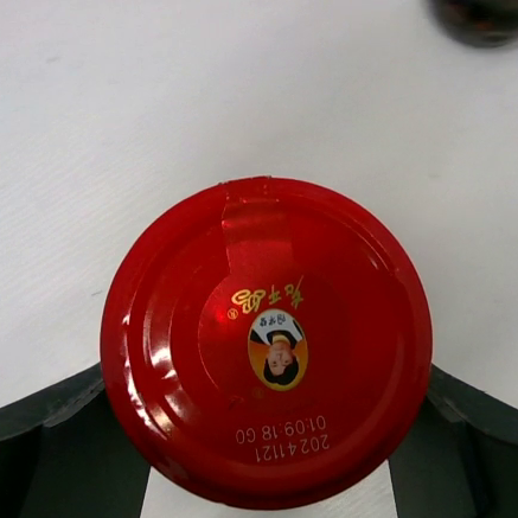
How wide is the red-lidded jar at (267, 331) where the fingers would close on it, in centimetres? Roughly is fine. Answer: 6 cm
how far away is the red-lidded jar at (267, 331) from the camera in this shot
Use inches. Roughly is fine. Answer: 3 in
